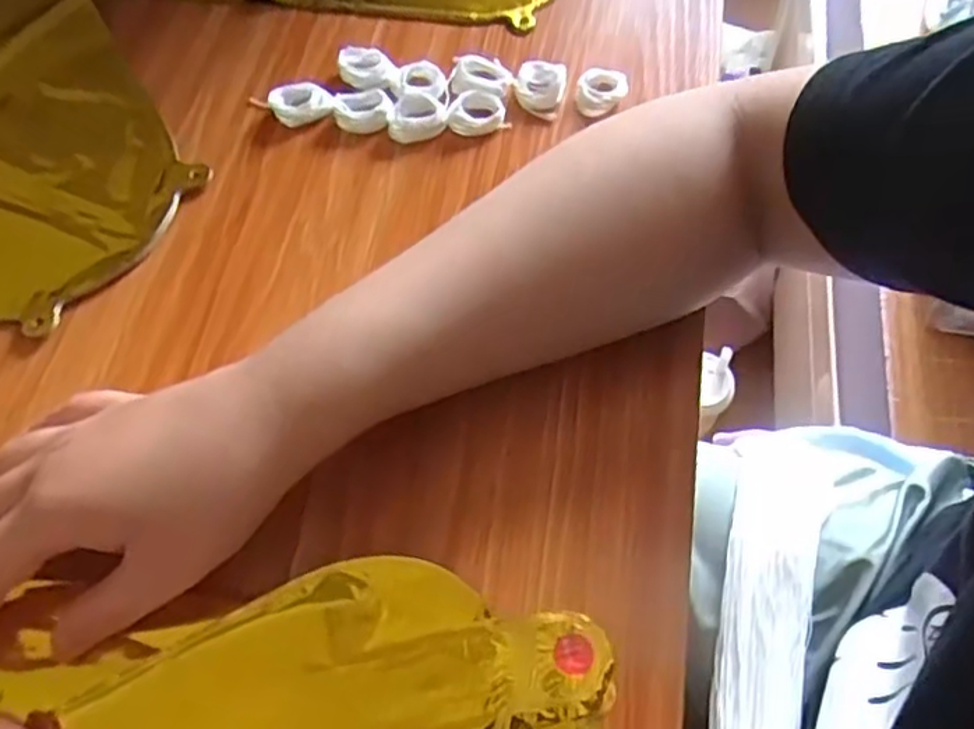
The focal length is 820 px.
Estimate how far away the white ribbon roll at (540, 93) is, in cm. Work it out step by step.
Opposite edges: (540, 60), (540, 118)
Real size ≈ 3.3 cm
Size in the image = 118 - 60 = 58 px
Distance = focal length * real size / size in the image = 820 * 3.3 / 58 = 46.7 cm
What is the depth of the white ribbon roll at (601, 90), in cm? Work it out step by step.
Opposite edges: (574, 93), (628, 93)
Real size ≈ 3.0 cm
Size in the image = 628 - 574 = 54 px
Distance = focal length * real size / size in the image = 820 * 3.0 / 54 = 45.6 cm
